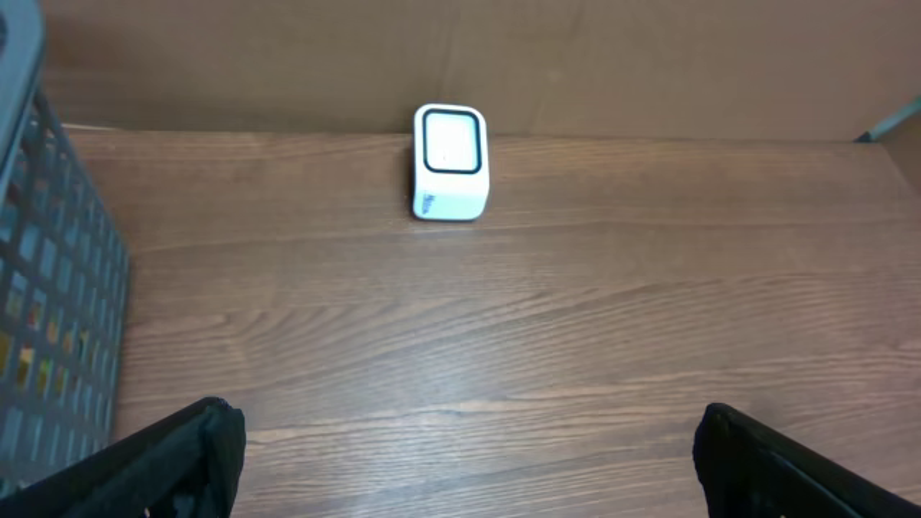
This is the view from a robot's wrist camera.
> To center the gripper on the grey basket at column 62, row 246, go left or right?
Left
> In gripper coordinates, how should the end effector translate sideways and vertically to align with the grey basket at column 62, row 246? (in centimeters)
27.6 centimeters left / 6.0 centimeters down
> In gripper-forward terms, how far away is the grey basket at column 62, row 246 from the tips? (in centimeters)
Roughly 22.0 centimeters
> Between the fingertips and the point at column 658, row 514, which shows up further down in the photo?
The point at column 658, row 514
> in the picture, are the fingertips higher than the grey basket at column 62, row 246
No
